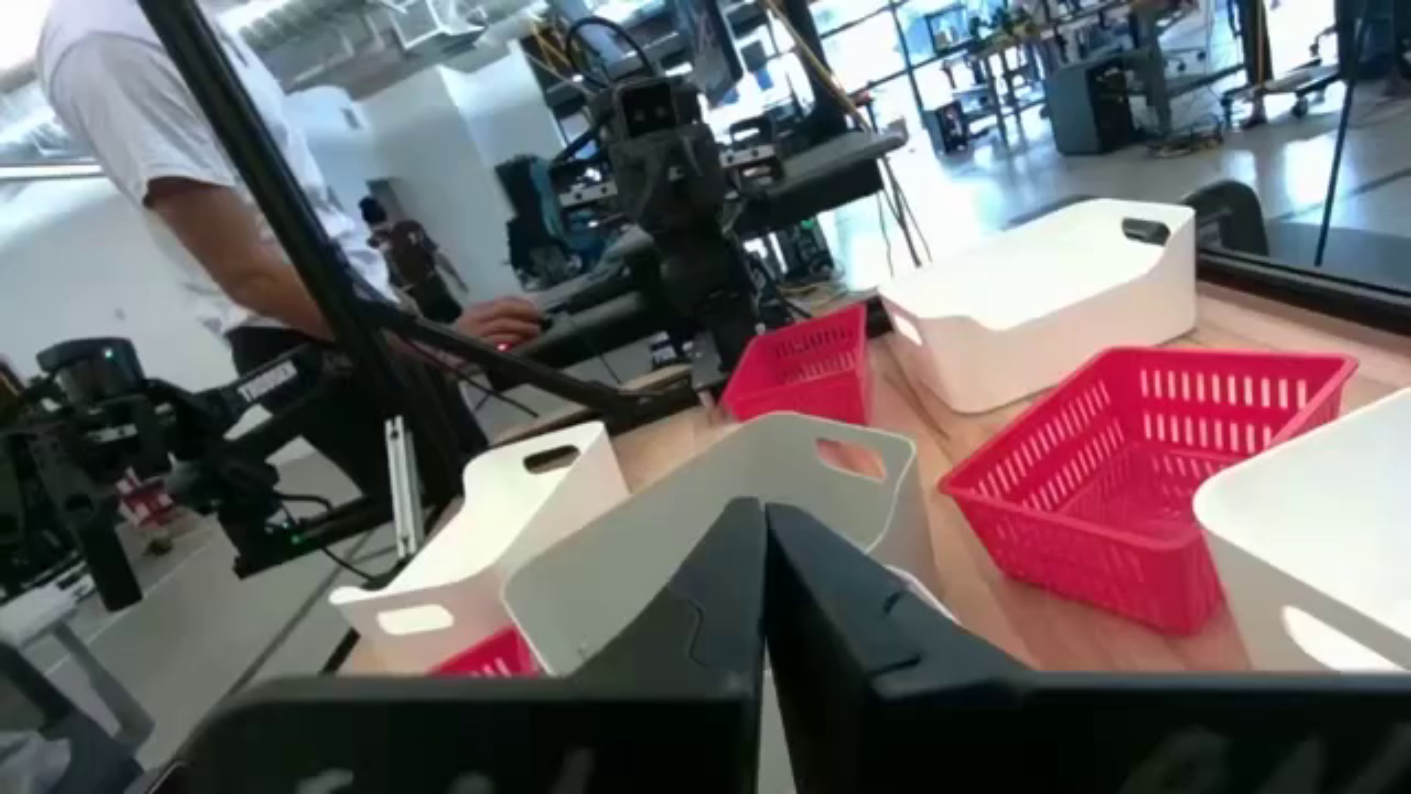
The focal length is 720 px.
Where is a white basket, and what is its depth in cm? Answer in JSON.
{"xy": [433, 614], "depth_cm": 42.5}
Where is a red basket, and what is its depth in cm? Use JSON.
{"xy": [1074, 488], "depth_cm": 38.9}
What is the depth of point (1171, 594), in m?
0.277
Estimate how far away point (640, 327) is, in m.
1.150
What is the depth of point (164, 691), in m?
2.767
